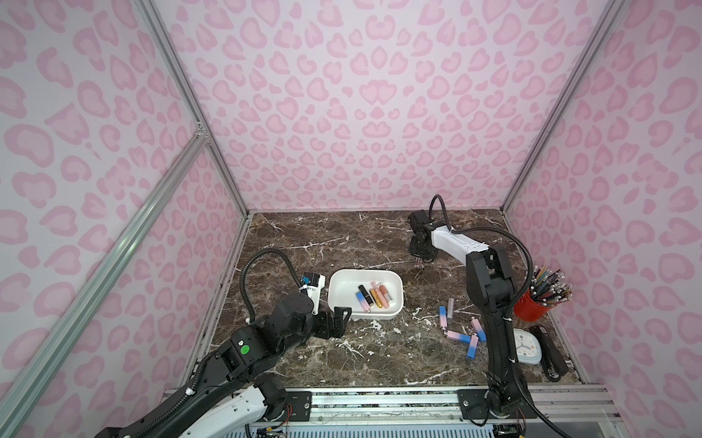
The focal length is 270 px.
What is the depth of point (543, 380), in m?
0.795
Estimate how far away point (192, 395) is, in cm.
43.9
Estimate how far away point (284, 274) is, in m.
1.035
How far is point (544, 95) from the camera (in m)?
0.895
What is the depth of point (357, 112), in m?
0.946
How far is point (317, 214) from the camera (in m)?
1.230
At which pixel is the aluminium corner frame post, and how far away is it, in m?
(189, 92), 0.850 m
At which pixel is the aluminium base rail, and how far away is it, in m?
(562, 404), 0.762 m
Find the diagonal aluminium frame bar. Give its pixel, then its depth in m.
(147, 212), 0.688 m
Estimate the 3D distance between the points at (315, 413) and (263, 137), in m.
0.914
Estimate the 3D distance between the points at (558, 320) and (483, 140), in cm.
69.7
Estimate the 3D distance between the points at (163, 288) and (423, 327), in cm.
79.4
